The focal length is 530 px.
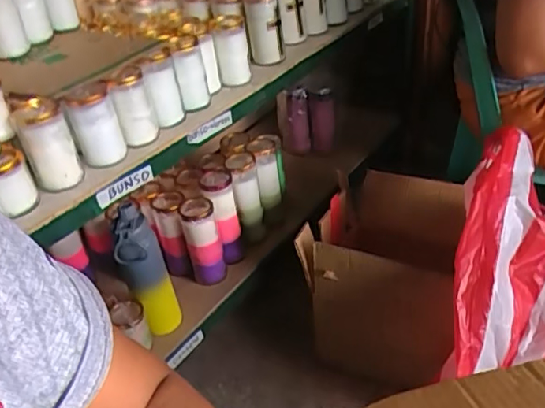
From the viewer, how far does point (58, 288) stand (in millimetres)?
276

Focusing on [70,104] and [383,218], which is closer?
[70,104]

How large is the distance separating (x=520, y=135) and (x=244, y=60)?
0.538 m

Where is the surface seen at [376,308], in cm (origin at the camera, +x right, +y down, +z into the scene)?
(20.7, 20.8, 105.1)

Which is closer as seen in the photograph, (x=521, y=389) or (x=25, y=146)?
(x=521, y=389)

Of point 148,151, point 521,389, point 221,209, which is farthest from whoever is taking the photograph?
point 221,209

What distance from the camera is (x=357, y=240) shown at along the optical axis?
1.273 m

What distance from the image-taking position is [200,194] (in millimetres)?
1171

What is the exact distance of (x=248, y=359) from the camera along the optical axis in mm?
1265

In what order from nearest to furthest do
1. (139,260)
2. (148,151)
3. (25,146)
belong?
(25,146)
(148,151)
(139,260)

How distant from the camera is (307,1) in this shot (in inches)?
50.89

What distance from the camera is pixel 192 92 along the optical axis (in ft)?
3.146

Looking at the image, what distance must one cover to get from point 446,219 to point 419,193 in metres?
0.086

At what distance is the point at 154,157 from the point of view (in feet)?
2.849

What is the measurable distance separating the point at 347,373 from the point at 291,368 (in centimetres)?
13.9

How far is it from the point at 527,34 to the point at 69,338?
80.7cm

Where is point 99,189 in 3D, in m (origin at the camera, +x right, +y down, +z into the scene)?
(-0.254, -0.021, 0.790)

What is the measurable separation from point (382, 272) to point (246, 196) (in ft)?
1.283

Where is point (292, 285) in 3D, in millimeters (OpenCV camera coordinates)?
(45, 187, 1214)

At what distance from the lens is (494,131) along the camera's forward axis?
1.031 metres

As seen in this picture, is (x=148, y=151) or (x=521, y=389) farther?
(x=148, y=151)

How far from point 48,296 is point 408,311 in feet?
2.823

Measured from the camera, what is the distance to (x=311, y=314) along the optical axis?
119.8 cm
